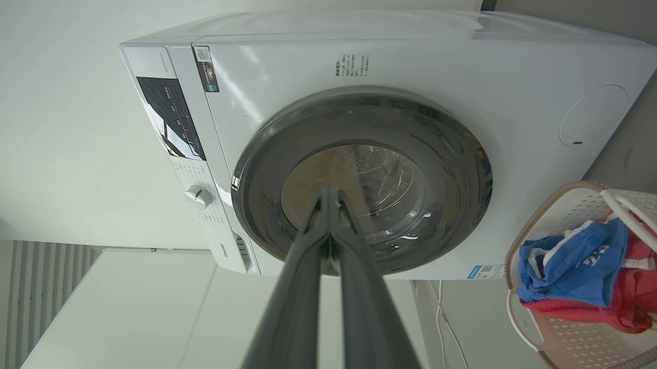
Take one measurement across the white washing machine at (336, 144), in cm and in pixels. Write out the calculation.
Physical size ≈ 80.6 cm
Edges: (162, 143), (603, 146)
Apparent size = √((603 - 162)² + (146 - 143)²) = 441 px
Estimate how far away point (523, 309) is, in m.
0.488
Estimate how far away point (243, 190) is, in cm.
46.3
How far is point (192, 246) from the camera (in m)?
1.638
